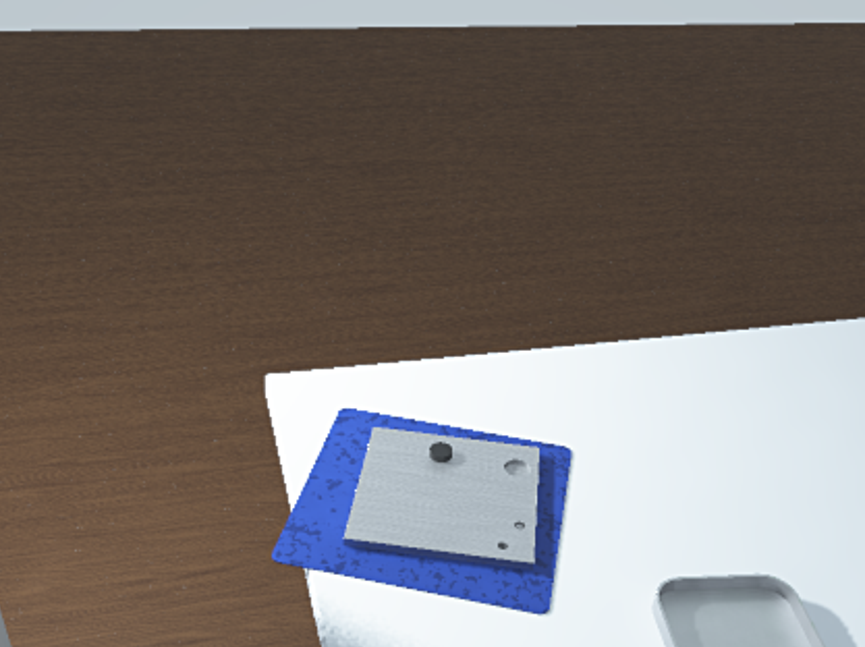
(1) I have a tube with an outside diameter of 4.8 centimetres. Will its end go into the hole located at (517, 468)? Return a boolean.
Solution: false
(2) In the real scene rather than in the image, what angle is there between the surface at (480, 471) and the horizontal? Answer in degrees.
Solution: around 0°
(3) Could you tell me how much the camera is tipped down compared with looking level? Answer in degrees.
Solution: around 32°
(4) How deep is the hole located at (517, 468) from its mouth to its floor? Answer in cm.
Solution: around 0.6 centimetres
